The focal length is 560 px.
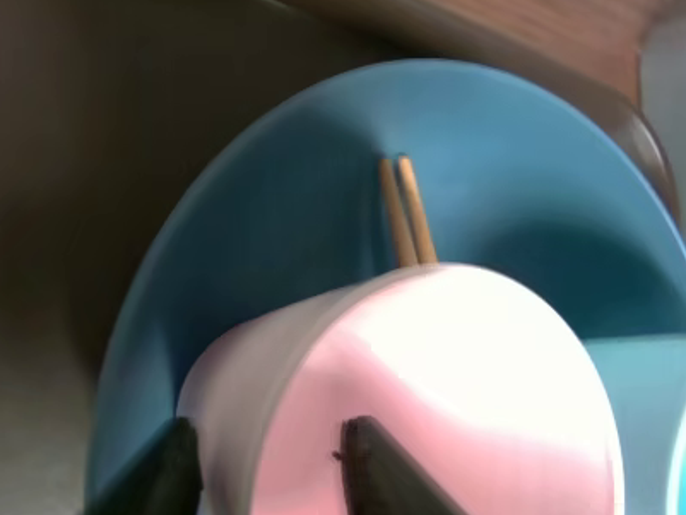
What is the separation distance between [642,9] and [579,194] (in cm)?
15.3

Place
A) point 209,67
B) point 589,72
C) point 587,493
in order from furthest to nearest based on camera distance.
point 589,72 → point 209,67 → point 587,493

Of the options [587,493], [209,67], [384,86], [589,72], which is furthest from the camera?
[589,72]

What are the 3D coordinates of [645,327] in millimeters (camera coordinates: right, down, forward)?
(104, 24, 209)

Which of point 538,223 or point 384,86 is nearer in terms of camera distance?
point 384,86

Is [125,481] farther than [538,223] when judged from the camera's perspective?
No

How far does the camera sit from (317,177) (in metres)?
0.161

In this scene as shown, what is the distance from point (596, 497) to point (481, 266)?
4.41 inches

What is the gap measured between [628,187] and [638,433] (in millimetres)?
90

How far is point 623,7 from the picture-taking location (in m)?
0.282

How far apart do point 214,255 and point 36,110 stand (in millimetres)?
66

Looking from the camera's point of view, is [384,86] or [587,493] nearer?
[587,493]

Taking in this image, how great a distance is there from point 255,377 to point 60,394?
0.079 metres

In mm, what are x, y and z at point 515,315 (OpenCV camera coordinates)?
(31, 11, 107)

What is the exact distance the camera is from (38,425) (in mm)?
136

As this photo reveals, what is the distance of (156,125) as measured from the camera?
158 millimetres

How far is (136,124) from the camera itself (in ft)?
0.508

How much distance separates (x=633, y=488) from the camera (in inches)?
4.97

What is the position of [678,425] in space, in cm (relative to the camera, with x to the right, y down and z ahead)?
(6.8, 3.4, 12.5)

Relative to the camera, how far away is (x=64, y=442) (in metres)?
0.139

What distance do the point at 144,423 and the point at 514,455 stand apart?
0.257ft

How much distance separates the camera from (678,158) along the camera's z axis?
0.264m

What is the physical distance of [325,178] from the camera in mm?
165
